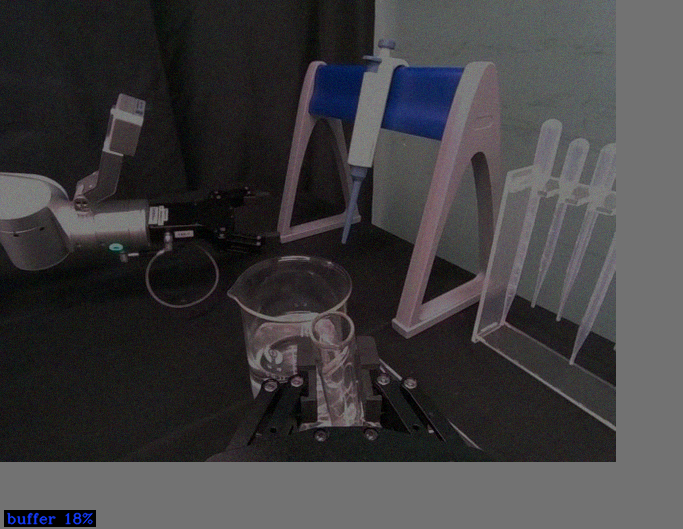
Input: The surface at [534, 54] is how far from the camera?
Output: The surface at [534, 54] sits about 652mm away.
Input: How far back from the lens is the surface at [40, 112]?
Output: Somewhere near 683mm.
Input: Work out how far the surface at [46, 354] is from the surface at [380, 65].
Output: roughly 479mm
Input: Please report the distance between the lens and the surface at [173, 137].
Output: It's 811mm away.
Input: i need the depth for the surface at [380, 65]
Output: The surface at [380, 65] sits about 405mm away.
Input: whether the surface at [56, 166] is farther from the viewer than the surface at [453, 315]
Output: Yes.
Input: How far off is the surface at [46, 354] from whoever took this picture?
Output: I'd estimate 410mm.
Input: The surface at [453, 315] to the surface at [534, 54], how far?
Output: ~505mm
